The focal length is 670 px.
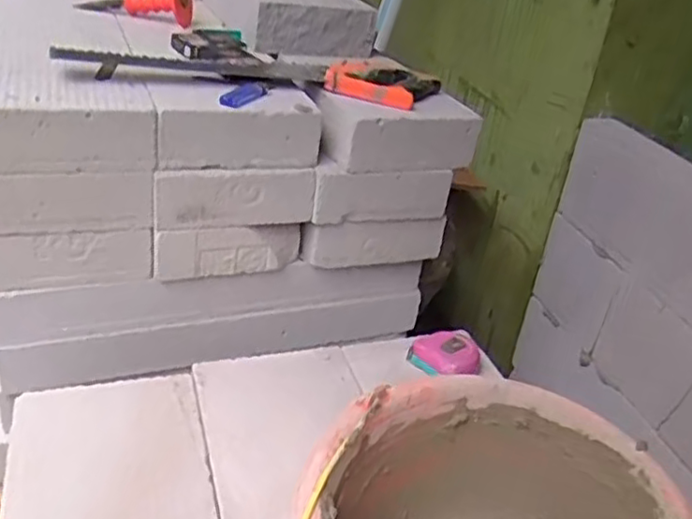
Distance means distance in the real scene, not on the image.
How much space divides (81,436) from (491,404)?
18.19 inches

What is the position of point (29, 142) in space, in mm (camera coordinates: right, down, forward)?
(-340, -125, 742)

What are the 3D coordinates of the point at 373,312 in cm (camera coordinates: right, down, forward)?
(4.3, 8.3, 106.0)

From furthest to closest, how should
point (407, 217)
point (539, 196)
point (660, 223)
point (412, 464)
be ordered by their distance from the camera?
point (539, 196) → point (660, 223) → point (407, 217) → point (412, 464)

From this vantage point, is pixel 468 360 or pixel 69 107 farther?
pixel 468 360

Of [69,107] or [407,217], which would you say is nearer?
[69,107]

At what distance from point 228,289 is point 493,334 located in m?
0.982

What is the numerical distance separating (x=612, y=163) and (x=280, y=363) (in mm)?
715

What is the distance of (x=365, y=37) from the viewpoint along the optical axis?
113.1 cm

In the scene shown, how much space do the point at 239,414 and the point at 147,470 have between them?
12.4cm

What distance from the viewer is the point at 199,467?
741 mm

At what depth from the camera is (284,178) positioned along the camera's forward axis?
85.9 centimetres

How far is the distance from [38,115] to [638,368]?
1.052 metres

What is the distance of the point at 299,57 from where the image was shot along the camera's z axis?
106.2 cm

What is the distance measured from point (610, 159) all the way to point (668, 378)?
402 mm

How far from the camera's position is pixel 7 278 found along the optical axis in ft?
2.668

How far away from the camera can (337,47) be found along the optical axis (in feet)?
3.617

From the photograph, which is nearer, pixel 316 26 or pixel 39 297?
pixel 39 297

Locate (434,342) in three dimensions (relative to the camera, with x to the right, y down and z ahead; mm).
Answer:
(122, 113, 916)

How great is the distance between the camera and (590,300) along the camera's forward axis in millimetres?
1386

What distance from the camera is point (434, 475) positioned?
627mm

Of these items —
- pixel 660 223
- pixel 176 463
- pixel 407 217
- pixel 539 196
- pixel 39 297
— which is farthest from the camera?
pixel 539 196

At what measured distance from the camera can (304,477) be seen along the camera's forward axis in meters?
0.491
